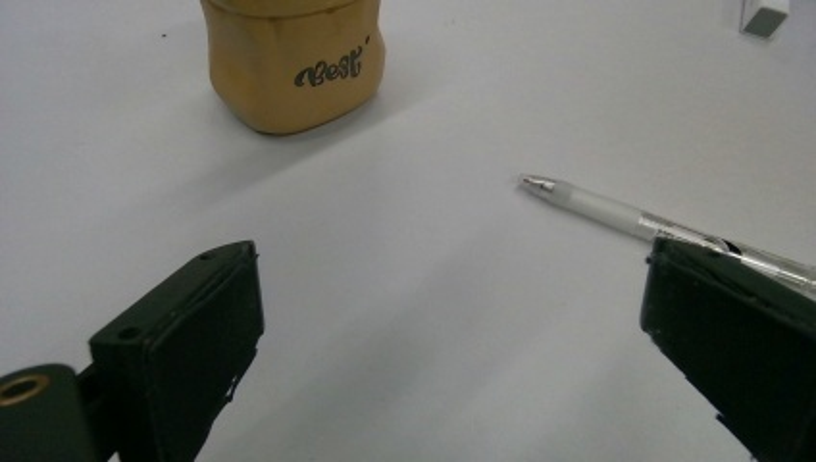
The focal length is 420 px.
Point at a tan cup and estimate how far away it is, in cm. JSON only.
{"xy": [295, 49], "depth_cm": 16.8}
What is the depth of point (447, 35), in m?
0.27
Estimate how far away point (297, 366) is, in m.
0.15
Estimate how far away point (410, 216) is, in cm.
18.6
